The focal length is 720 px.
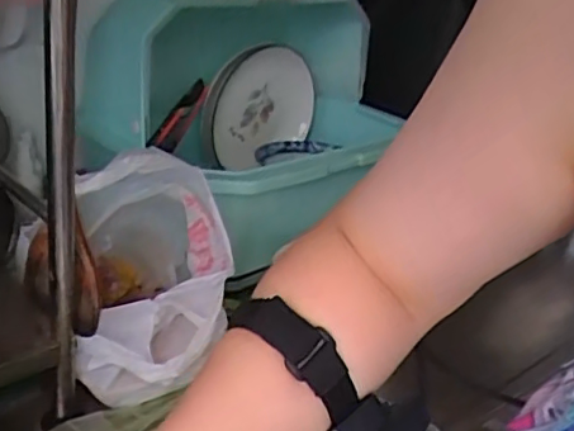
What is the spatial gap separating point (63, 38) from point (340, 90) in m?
0.738

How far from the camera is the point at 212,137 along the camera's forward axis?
1.089 m

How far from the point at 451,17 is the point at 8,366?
845 mm

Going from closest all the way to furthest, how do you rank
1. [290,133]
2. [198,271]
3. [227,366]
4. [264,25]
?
[227,366]
[198,271]
[264,25]
[290,133]

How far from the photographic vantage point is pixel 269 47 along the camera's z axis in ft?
3.622

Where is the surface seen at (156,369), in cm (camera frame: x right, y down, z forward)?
(-11.1, 13.2, 60.8)

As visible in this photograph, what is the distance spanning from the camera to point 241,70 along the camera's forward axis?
3.513ft

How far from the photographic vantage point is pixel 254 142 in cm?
115.0

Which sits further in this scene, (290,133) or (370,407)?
(290,133)

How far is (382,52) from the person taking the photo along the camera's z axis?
1110mm

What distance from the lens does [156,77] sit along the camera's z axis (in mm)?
891

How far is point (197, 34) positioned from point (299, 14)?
0.739 ft

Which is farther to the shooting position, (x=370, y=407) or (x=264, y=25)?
(x=264, y=25)

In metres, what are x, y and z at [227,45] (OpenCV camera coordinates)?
(-0.086, -0.245, 1.027)

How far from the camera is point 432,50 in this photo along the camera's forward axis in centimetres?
111.4

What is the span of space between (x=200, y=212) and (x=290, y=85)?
49.4cm

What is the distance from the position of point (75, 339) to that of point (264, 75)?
635 mm

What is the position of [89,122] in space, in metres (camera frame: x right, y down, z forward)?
(-0.289, -0.136, 1.035)

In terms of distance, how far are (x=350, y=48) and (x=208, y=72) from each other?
9.28 inches

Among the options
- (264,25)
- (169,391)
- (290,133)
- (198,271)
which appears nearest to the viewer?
(169,391)

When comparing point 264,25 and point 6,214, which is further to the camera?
point 264,25

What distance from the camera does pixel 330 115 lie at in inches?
46.89

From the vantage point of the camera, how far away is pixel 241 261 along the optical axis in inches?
33.18
